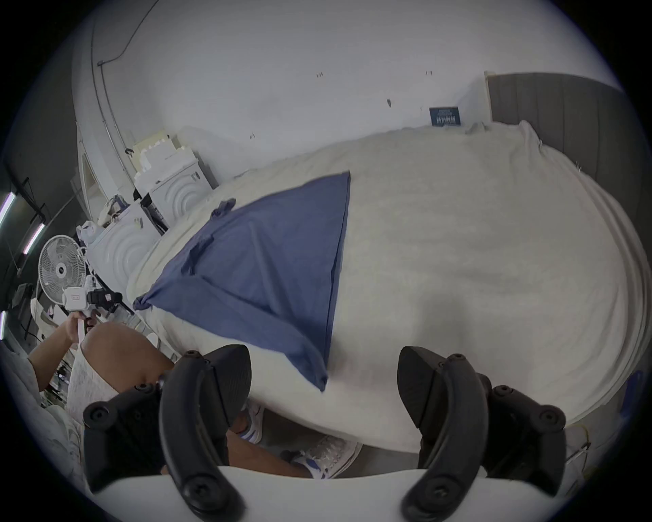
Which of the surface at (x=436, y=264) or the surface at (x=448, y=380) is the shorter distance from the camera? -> The surface at (x=448, y=380)
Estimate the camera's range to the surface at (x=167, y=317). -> 0.328 m
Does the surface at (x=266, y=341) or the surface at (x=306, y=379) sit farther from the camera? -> The surface at (x=266, y=341)
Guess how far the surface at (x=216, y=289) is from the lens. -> 0.309 m
